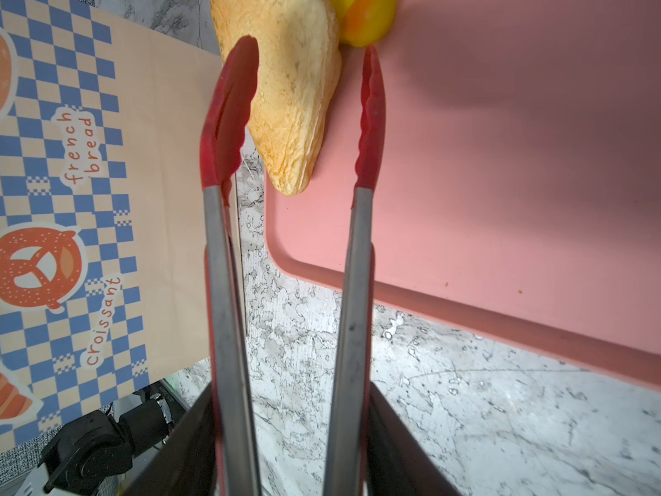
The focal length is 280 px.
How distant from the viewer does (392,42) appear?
0.579 feet

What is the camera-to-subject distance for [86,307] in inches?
7.35

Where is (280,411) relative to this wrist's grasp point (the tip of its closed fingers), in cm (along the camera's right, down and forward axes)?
(-3.9, 11.1, 19.3)

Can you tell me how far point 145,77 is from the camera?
20.8 cm

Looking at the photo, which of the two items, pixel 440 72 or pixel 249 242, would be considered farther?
pixel 249 242

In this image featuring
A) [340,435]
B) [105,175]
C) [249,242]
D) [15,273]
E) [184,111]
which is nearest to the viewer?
[340,435]

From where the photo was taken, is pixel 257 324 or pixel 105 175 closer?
pixel 105 175

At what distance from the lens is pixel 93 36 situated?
0.177m

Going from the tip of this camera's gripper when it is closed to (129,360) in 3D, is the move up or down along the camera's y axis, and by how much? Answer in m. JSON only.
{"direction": "down", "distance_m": 0.041}

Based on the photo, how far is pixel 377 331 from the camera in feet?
0.708

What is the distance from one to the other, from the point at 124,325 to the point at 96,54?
198 mm

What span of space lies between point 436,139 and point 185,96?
21.7 centimetres

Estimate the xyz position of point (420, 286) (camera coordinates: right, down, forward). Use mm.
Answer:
(56, 23, 191)

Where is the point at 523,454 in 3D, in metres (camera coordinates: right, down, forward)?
(0.106, 0.108, 0.177)

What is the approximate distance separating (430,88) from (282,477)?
35.9 cm

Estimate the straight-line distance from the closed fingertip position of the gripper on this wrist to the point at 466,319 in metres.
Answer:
0.121

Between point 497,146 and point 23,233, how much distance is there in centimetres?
29.3

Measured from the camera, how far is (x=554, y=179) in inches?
5.88

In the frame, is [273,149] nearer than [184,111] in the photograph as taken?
Yes

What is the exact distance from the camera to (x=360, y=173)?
0.324 feet

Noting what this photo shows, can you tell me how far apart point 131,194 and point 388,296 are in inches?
8.40

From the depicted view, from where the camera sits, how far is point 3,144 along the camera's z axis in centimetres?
14.6

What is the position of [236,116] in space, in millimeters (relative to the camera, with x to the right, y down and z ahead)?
(-44, -57, 122)

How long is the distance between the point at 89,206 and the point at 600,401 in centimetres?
32.5

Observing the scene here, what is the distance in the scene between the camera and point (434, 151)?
0.174 m

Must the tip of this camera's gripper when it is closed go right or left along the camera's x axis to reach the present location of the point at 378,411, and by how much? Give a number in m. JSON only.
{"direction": "right", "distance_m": 0.027}

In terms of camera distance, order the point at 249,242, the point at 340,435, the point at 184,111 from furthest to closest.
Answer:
1. the point at 249,242
2. the point at 184,111
3. the point at 340,435
